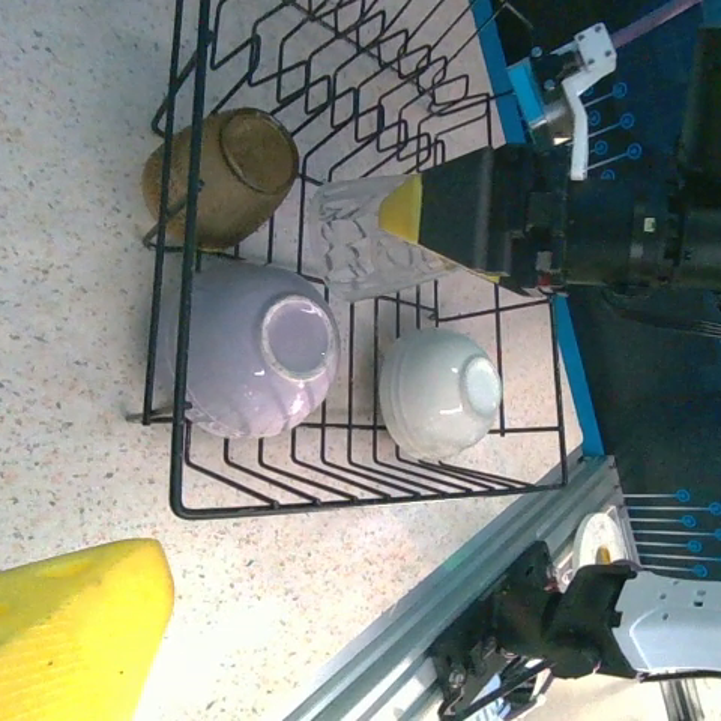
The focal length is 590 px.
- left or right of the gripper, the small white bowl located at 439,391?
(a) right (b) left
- b
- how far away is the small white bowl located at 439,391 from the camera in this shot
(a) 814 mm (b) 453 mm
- b
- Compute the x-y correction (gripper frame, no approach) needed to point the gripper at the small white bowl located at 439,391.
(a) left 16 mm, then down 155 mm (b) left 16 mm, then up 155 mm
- a
